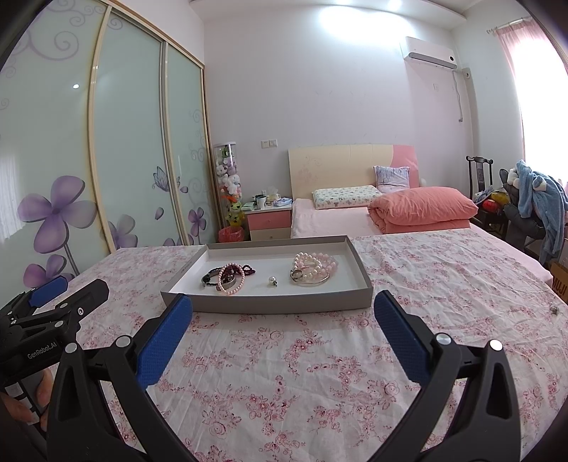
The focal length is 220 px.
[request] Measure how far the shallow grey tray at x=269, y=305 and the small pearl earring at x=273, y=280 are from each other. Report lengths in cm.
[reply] Around 8.6 centimeters.
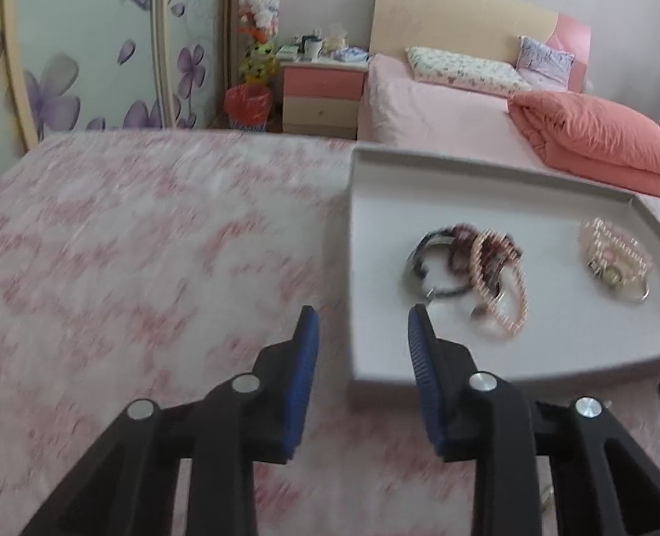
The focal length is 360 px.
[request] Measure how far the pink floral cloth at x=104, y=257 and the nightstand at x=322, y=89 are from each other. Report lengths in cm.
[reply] Around 177.6 centimeters.
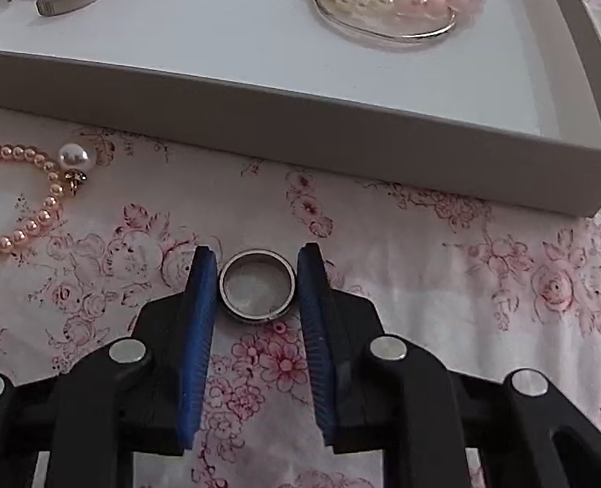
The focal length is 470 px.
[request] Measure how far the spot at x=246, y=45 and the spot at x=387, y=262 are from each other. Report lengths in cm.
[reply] Around 10.5 centimeters.
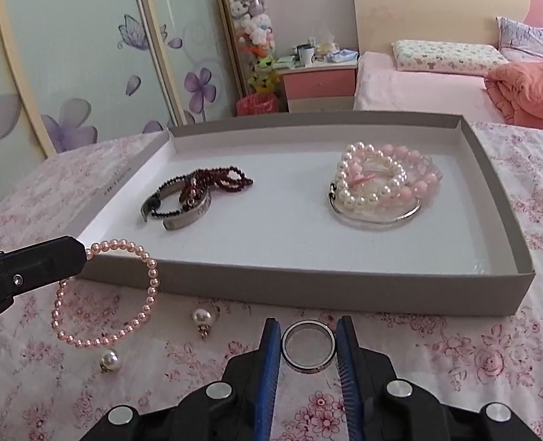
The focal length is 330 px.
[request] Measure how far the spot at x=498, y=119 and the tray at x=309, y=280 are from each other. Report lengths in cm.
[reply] Around 121.5 centimeters.
